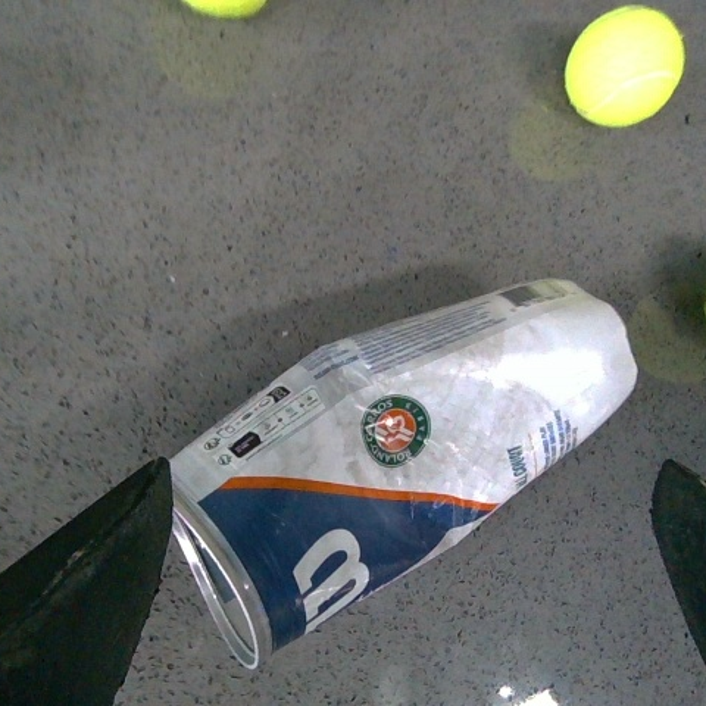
how far is the can away from the gripper tips
A. 104 millimetres B. 34 millimetres C. 20 millimetres D. 60 millimetres
Answer:
A
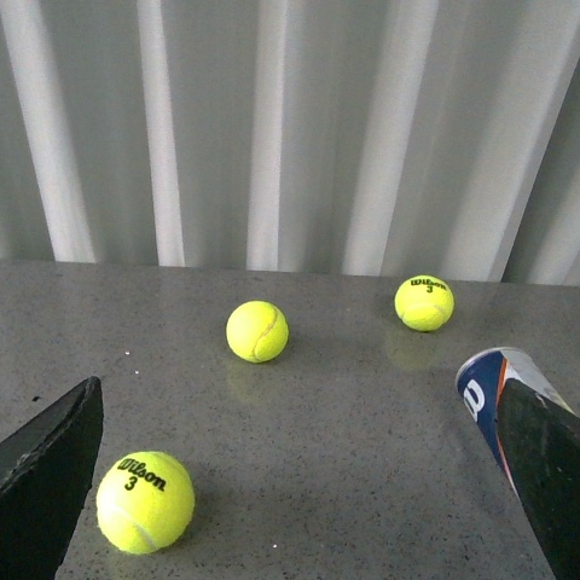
how far is the Wilson ball away from the gripper tips
A. 466 millimetres B. 137 millimetres C. 253 millimetres
Answer:
C
